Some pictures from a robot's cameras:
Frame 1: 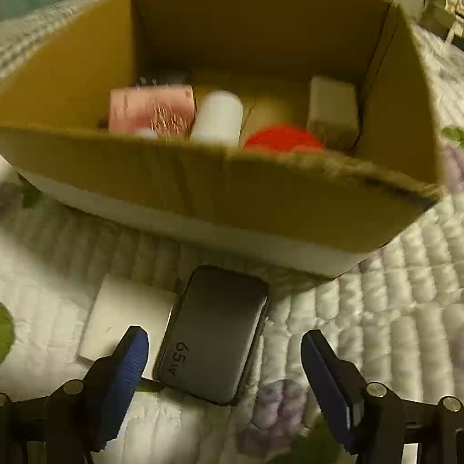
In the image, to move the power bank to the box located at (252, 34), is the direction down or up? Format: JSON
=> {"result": "up"}
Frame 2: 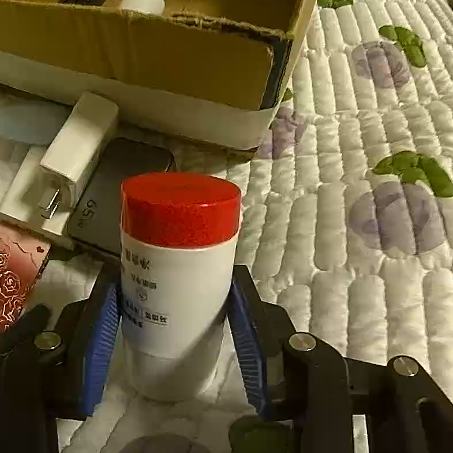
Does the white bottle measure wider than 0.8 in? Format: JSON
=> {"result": true}
